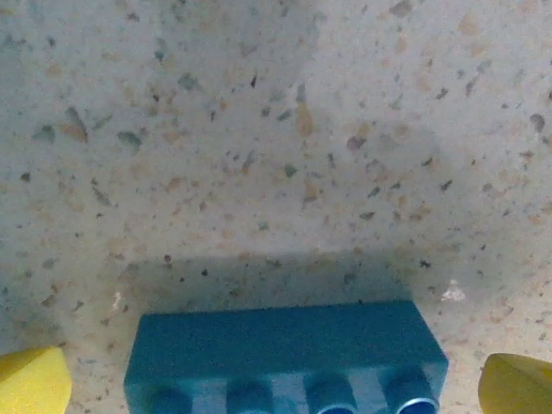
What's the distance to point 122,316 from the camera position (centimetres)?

9.2

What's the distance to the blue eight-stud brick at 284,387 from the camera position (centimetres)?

8.1

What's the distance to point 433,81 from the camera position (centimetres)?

7.6

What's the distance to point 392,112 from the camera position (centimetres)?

7.8

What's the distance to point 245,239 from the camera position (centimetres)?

8.6

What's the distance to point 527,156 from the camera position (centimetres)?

8.5

